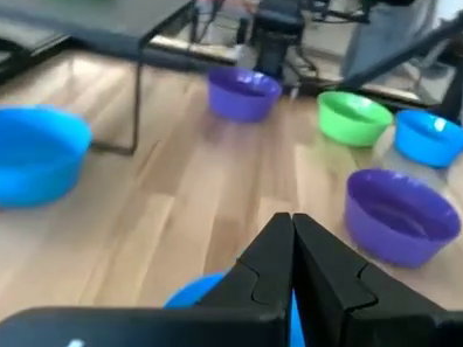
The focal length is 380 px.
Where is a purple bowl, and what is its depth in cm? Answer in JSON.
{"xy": [403, 212], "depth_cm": 43.7}
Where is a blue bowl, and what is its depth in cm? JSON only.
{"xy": [11, 148], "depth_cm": 38.1}
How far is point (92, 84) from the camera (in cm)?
56.2
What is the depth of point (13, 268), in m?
0.28
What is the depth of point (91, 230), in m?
0.32
